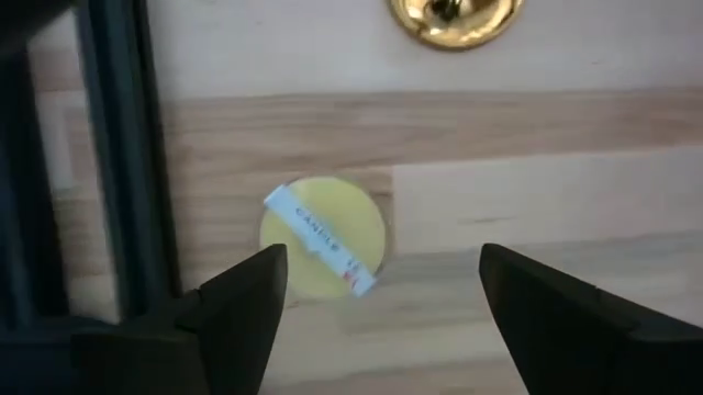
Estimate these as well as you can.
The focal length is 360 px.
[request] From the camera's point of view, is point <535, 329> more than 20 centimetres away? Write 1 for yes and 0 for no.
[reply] 0
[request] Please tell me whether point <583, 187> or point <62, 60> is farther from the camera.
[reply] point <583, 187>
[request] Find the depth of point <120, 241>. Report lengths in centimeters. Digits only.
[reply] 15.3
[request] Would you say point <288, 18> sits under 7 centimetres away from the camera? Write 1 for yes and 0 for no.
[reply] 0
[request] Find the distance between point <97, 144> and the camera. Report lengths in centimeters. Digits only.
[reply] 14.8
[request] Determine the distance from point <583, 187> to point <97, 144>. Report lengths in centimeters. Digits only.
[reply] 22.8
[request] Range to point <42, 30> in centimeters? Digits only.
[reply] 14.6
